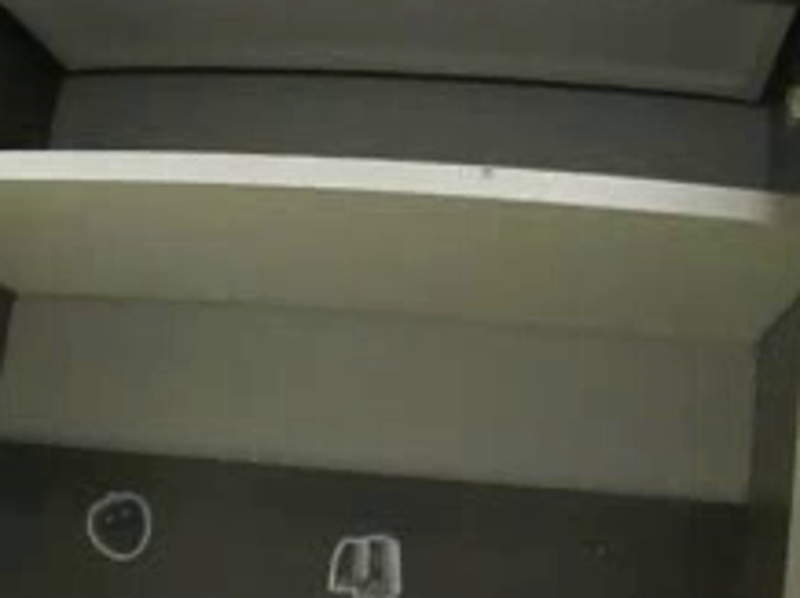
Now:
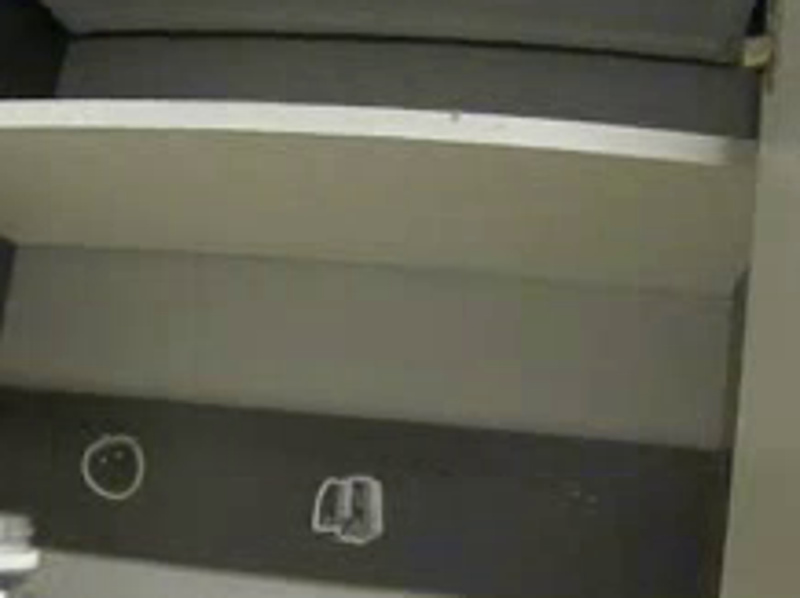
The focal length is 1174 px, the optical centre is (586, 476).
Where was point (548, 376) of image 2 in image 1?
[570, 426]
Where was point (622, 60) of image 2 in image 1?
[643, 97]
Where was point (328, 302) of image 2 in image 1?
[340, 351]
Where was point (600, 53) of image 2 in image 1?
[618, 90]
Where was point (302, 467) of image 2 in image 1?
[316, 526]
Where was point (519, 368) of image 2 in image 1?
[539, 419]
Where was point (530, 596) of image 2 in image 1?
out of view
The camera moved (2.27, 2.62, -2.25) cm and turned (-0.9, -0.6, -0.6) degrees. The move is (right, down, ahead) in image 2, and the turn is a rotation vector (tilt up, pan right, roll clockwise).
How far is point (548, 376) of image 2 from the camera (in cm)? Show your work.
Match in image 1: (570, 426)
Lens distortion: too large to triangulate
Estimated depth ≈ 75.3 cm
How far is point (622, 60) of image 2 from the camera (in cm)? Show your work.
Match in image 1: (643, 97)
Lens distortion: too large to triangulate
Estimated depth ≈ 74.6 cm
